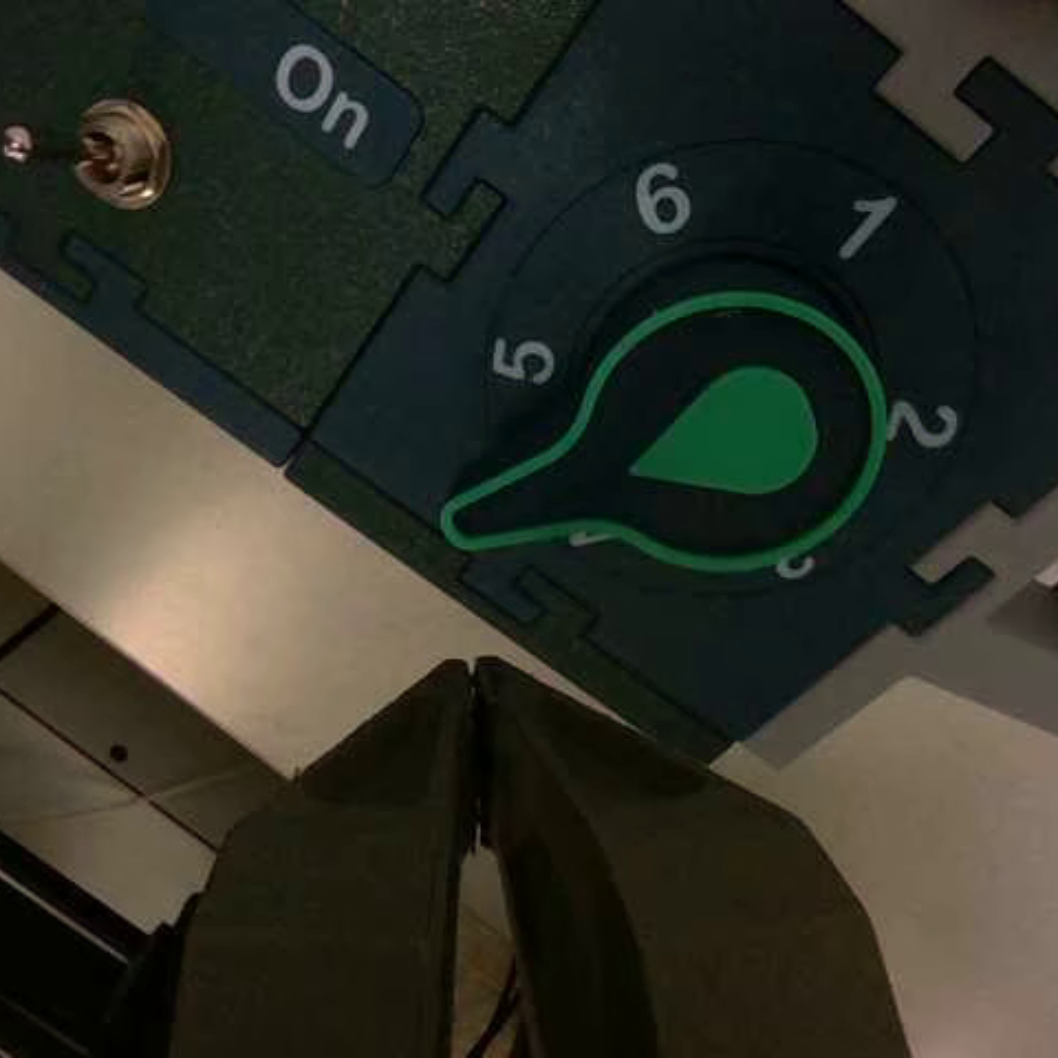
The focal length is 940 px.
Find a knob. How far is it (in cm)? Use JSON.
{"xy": [724, 437], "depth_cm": 13.0}
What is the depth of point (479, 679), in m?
0.13
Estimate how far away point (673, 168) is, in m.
0.14
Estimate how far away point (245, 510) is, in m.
0.28
